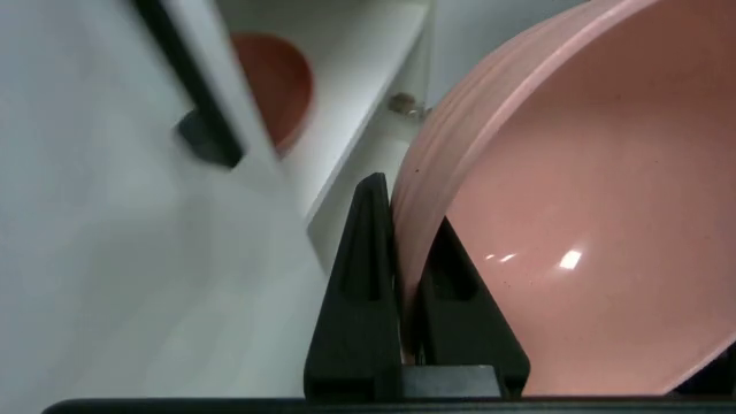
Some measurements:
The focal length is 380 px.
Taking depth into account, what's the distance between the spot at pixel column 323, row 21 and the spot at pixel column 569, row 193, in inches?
Somewhere around 17.5 in.
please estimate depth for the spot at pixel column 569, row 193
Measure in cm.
About 15.7 cm from the camera.
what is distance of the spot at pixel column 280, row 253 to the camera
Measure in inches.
8.9 in.
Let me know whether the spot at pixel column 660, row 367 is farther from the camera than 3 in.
yes
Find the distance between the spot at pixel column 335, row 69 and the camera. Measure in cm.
The depth is 44.2 cm.
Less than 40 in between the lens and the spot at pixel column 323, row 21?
yes
